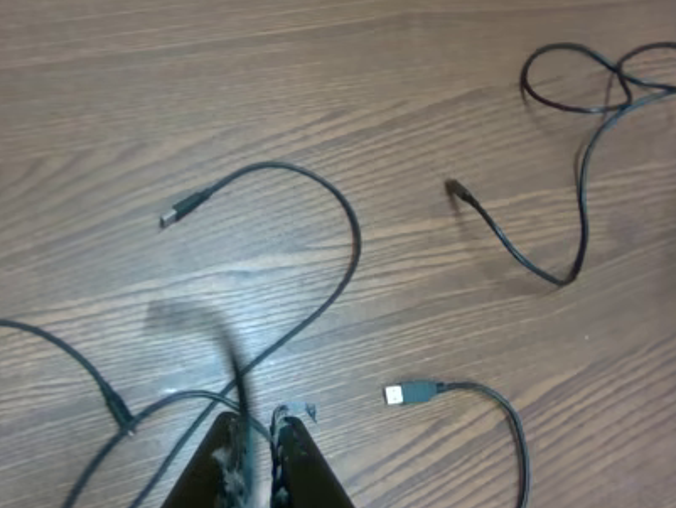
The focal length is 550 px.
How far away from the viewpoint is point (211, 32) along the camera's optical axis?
1.632 feet

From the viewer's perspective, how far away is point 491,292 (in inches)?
19.61

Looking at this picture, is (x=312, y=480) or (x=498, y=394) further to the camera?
(x=498, y=394)

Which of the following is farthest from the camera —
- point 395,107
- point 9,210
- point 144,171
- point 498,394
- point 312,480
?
point 395,107

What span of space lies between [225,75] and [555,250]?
1.132 ft

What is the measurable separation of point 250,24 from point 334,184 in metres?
0.181

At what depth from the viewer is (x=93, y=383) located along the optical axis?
0.368 meters

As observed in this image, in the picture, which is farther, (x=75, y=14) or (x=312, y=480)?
(x=75, y=14)

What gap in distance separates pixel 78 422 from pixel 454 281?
1.052 feet

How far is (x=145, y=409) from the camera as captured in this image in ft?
1.226

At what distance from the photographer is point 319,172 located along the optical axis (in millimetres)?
483

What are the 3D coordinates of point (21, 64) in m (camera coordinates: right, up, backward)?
(-0.266, 0.159, -0.427)

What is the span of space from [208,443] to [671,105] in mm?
724

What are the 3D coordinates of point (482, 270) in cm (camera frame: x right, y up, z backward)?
(12.6, -1.5, -50.3)

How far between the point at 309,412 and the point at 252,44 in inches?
13.17

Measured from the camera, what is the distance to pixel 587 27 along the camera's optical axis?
66.0 centimetres

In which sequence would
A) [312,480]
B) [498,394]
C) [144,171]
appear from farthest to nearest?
[498,394] > [144,171] > [312,480]

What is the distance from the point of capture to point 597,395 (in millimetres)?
498

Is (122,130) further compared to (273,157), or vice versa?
(273,157)

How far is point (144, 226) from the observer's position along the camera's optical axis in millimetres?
416

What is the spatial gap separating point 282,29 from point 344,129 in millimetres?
119

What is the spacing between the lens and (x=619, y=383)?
50.9 centimetres

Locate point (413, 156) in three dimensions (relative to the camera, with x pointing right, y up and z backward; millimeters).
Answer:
(69, 91, -521)
